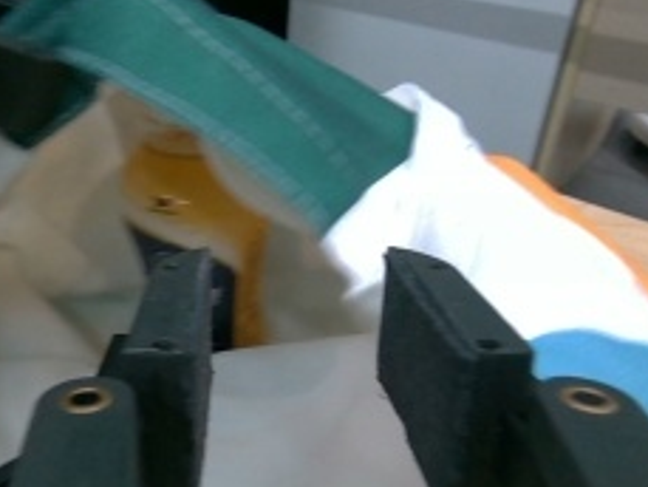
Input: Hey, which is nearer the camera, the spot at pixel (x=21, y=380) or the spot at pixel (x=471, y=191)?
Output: the spot at pixel (x=471, y=191)
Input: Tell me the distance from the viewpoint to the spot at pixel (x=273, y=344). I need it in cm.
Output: approx. 26.4 centimeters
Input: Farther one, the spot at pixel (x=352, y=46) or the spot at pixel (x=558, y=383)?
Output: the spot at pixel (x=352, y=46)
